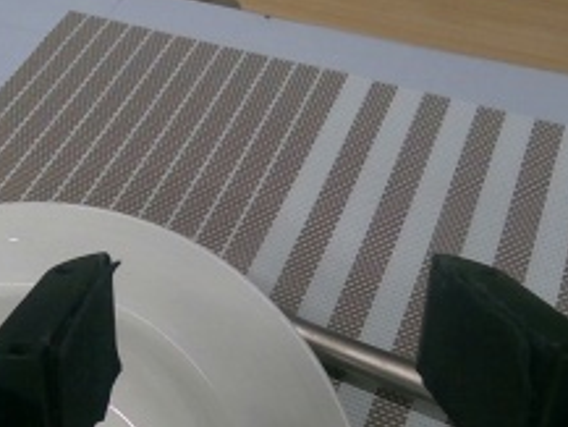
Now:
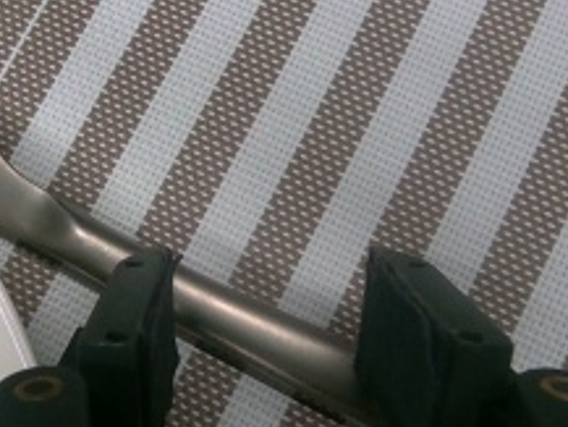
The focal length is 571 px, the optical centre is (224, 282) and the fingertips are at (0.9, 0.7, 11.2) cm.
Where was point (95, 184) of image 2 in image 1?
[295, 302]
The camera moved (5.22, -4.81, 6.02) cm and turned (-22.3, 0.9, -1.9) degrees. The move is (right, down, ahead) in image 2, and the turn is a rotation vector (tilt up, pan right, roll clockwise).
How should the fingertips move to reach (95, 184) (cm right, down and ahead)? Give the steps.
Match in image 1: (295, 302)
Lens distortion: small
Corrected for the turn = (295, 302) rotated by (22.3, -0.9, 1.9) degrees = (293, 74)
Shift in x = 293 - 95 = 198 px
Pixels from centre = 293 - 224 = 69 px
Depth = (focal length * move right - pixels from centre * move ahead) / shift = (571 * 5.22 - 69 * 6.02) / 198 = (2980.62 - 415.38) / 198 = 2565.24 / 198 = 13.0 cm
Right of the camera = (x - centre x) * depth / focal length = (95 - 224) * 13.0 / 571 = -2.9 cm
Down from the camera = (y - centre y) * depth / focal length = (184 - 282) * 13.0 / 571 = -2.2 cm
Offset = (right, down, depth) - fingertips = (-2.9, -2.2, 13.0) - (0.9, 0.7, 11.2) = (-3.8, -2.9, 1.8) cm
Would closing now pinch that exact spot? no
